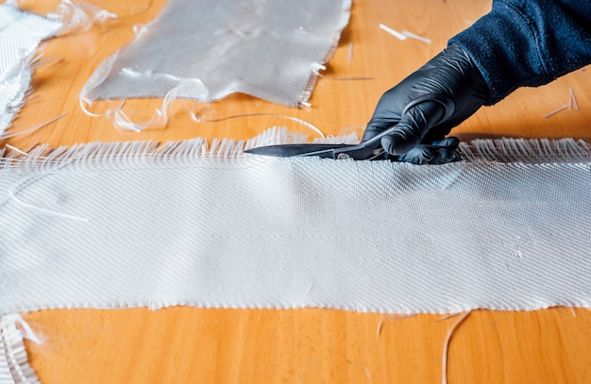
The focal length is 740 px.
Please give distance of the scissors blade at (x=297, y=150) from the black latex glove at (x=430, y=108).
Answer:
Roughly 133 millimetres.
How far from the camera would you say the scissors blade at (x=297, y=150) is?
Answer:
The scissors blade at (x=297, y=150) sits about 720 millimetres away.
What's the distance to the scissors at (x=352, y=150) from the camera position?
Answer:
Around 706 millimetres.
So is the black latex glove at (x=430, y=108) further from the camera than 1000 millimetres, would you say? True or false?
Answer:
False.
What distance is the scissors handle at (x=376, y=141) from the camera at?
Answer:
It's about 701 millimetres away.
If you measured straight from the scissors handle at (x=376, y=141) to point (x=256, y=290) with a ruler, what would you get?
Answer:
Approximately 184 millimetres.
